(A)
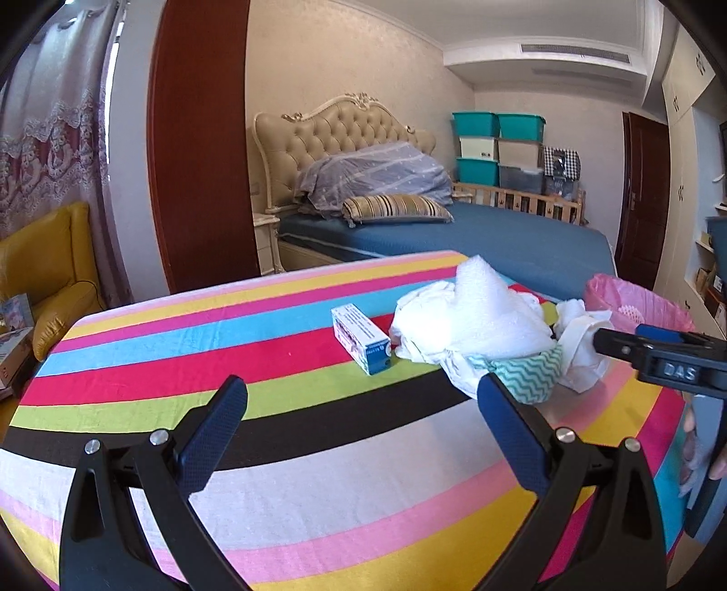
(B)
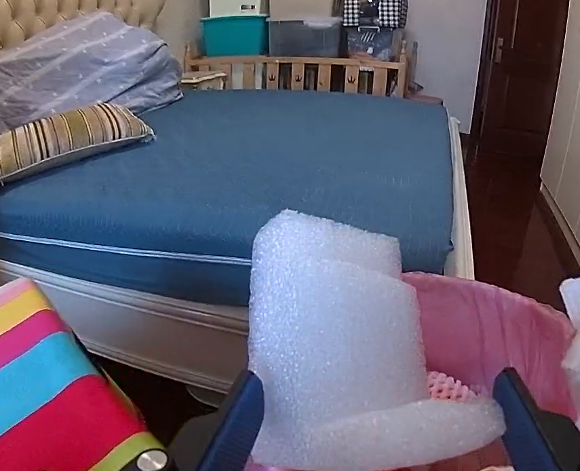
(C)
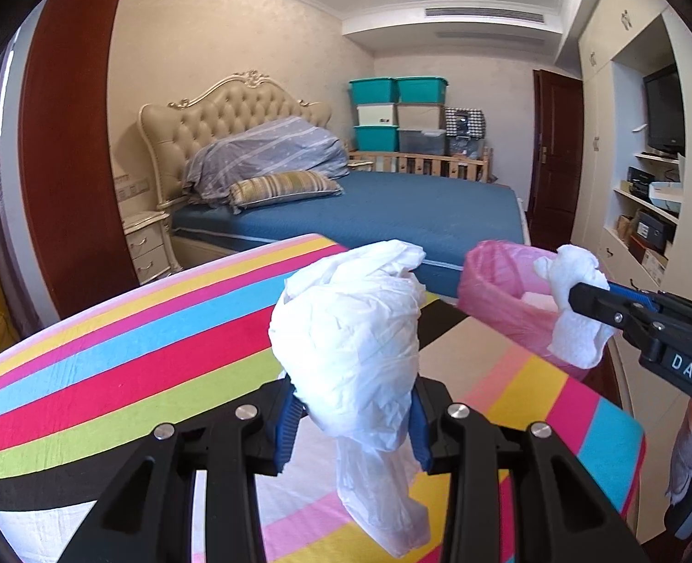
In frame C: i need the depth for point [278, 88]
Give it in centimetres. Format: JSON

{"estimate_cm": 210.8}

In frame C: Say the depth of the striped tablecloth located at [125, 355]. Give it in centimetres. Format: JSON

{"estimate_cm": 24.2}

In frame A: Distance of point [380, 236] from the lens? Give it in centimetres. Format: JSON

{"estimate_cm": 125.1}

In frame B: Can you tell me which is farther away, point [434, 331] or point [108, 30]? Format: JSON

{"estimate": "point [108, 30]"}

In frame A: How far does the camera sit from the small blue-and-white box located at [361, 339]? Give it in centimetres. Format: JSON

{"estimate_cm": 23.8}

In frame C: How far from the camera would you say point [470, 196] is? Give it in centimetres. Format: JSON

{"estimate_cm": 146.2}

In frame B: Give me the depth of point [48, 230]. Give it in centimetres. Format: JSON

{"estimate_cm": 90.9}

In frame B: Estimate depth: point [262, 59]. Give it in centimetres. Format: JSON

{"estimate_cm": 305.1}

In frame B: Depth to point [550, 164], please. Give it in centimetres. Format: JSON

{"estimate_cm": 223.8}

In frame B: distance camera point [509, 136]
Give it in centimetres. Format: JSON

{"estimate_cm": 322.5}

